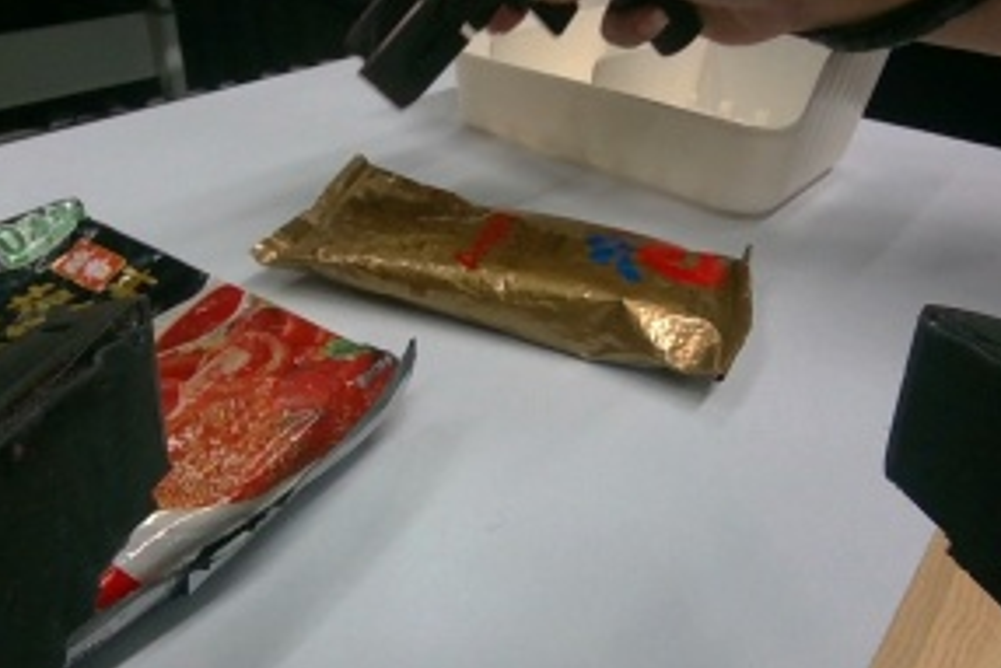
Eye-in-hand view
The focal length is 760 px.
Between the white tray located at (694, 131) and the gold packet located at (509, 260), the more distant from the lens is the white tray.
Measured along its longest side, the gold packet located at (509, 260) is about 19.1 centimetres.
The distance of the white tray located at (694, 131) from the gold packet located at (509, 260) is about 14.3 centimetres.
